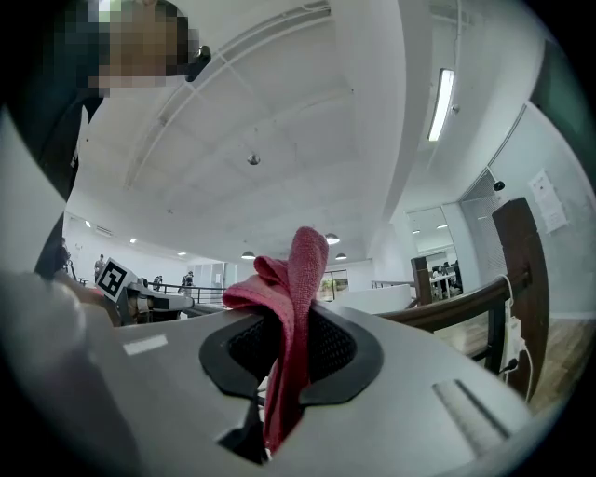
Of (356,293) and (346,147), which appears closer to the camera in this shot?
(356,293)

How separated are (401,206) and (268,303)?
3.17 meters

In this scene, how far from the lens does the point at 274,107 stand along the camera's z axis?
1.71 meters

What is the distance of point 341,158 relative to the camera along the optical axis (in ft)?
8.88

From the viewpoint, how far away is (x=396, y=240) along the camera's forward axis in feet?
7.52

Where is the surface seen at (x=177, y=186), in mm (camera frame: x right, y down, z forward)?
(-2918, -1152, 2688)

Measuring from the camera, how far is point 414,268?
120.4cm

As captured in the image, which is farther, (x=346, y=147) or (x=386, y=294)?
(x=346, y=147)

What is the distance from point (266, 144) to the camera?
2306 mm

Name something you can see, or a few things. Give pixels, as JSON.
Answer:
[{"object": "pink-red woven cloth", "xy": [295, 279]}]

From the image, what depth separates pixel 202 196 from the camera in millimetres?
3145

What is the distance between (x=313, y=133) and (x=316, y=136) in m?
0.08

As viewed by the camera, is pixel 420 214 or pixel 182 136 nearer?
pixel 182 136

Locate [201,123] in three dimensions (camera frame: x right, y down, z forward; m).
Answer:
(-1.593, -1.844, 1.685)

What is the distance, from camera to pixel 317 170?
9.683 feet

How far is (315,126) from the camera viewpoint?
205.8 cm

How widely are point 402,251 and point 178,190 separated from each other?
5.09m

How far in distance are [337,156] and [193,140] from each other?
283.2cm
